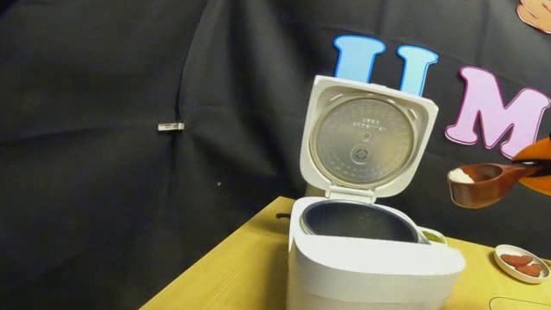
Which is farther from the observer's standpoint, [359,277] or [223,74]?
[223,74]

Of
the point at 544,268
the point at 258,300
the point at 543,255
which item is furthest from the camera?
the point at 543,255

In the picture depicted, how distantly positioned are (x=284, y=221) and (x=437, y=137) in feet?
1.88

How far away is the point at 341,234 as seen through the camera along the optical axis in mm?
529

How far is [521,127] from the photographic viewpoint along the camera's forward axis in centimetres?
65.5

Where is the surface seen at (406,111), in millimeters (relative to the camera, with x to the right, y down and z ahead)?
(235, -103, 470)

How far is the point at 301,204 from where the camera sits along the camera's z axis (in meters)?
0.50

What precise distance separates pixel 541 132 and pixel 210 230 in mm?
1308

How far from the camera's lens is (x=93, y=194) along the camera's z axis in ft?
2.20

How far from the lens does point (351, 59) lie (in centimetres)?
84.2

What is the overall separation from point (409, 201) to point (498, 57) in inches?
26.37

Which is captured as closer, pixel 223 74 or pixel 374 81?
pixel 374 81

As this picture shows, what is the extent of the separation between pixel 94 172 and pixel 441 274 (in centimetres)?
83.5

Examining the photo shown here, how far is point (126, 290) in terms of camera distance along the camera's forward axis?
0.77 m

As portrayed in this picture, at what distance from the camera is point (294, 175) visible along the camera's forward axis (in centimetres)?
96.8

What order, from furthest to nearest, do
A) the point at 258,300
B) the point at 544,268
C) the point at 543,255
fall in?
the point at 543,255, the point at 544,268, the point at 258,300

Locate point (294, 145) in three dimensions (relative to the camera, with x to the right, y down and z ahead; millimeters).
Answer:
(65, -40, 947)

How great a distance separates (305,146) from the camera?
52.1 centimetres

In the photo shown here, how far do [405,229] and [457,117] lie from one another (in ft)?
1.80

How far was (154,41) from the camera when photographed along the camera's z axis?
76.5 centimetres

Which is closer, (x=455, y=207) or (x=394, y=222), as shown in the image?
(x=394, y=222)

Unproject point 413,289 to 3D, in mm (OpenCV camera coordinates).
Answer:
(156, 170, 251)

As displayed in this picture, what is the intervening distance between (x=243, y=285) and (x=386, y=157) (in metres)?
0.39
